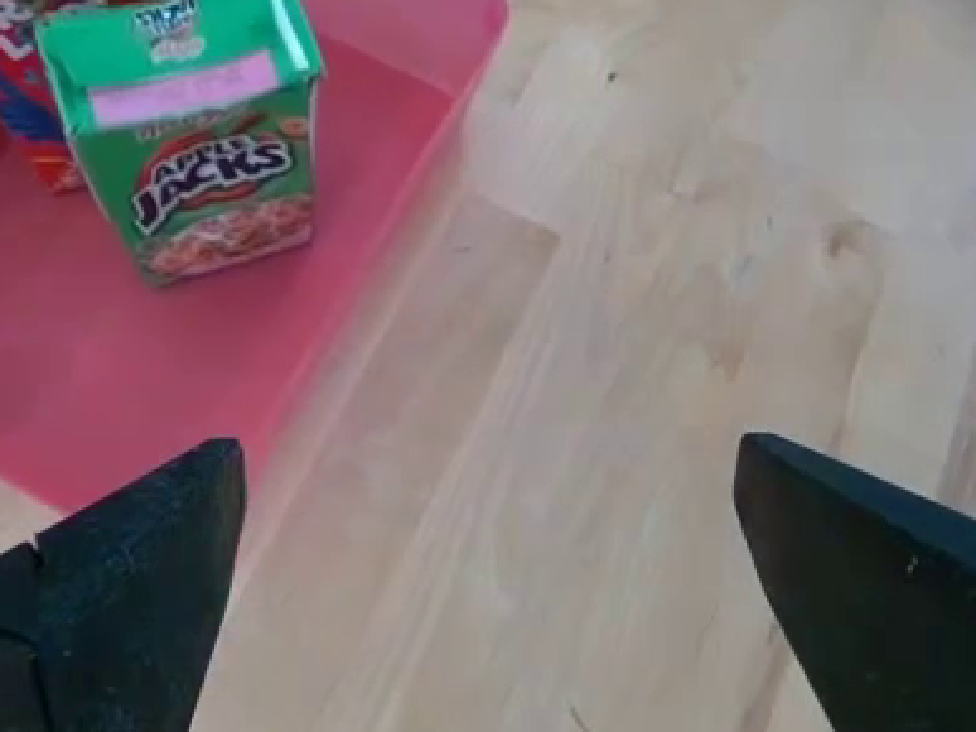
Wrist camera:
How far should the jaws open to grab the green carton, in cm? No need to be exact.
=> 7
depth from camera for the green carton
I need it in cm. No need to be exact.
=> 24
